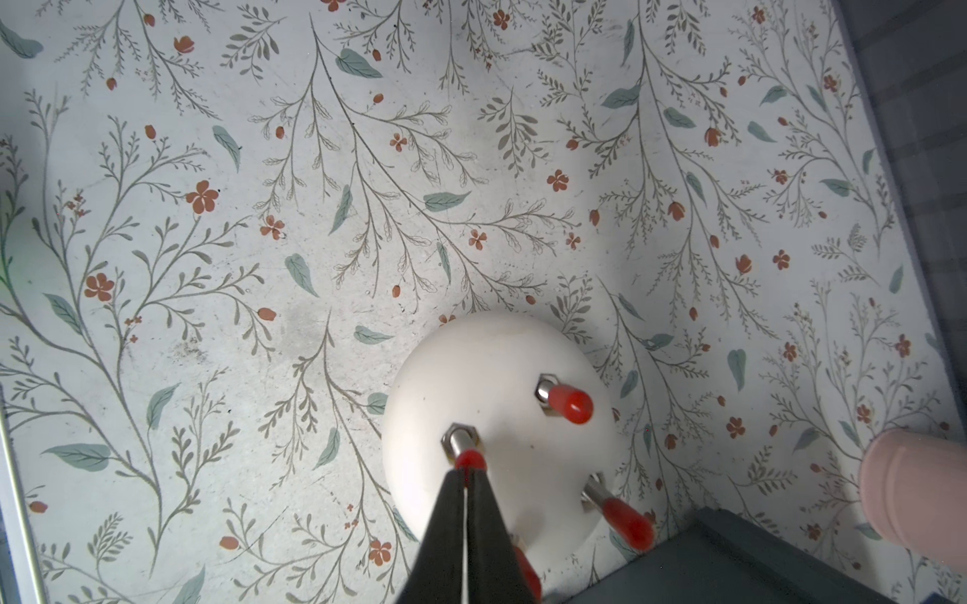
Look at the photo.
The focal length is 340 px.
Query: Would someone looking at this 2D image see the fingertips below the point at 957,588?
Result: No.
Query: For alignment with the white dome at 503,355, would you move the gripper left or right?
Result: The lateral correction needed for the white dome at 503,355 is to the right.
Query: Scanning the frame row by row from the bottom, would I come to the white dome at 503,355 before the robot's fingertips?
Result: No.
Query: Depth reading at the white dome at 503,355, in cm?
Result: From where the picture was taken, the white dome at 503,355 is about 14.9 cm away.
